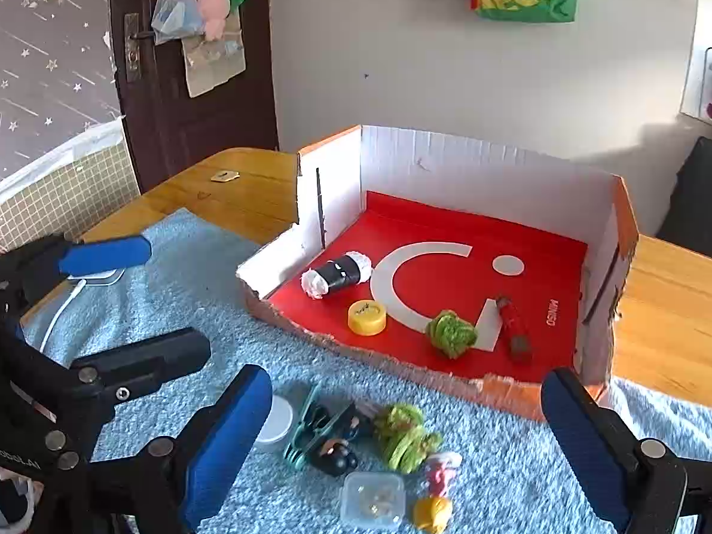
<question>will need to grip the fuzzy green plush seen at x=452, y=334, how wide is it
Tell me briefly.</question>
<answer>Approximately 1.3 in.</answer>
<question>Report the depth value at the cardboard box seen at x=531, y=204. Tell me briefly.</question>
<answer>It's about 14.1 in away.</answer>
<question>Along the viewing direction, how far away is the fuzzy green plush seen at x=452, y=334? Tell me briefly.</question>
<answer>It's about 10.2 in away.</answer>
